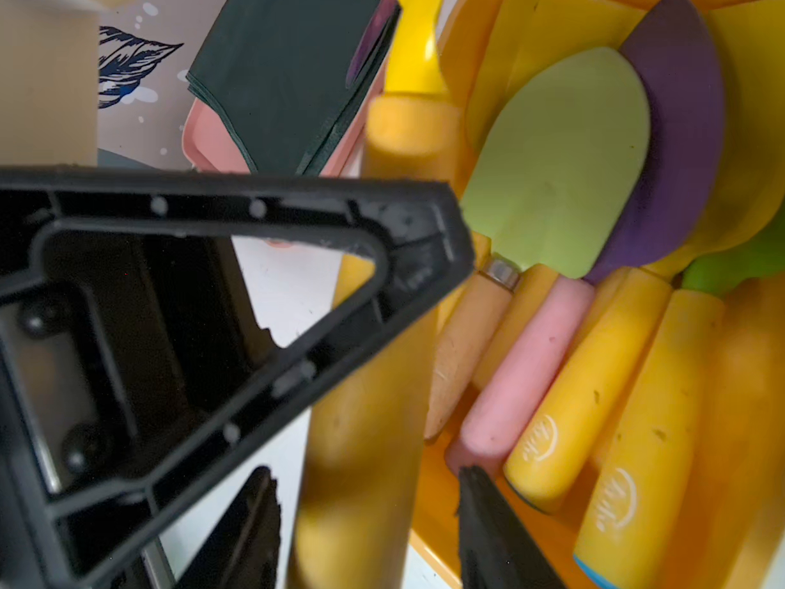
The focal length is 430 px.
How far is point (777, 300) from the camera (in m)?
0.156
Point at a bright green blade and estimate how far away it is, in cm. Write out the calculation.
Position in the image: (554, 177)
Endpoints: (495, 122), (631, 190)
Apparent size = √((631 − 495)² + (190 − 122)²) = 152 px
Physical size ≈ 6.8 cm
Distance from the camera = focal length × physical size ÷ apparent size = 430 × 6.8 ÷ 152 = 19.2 cm
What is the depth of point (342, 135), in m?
0.325
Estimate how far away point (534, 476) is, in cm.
18.0
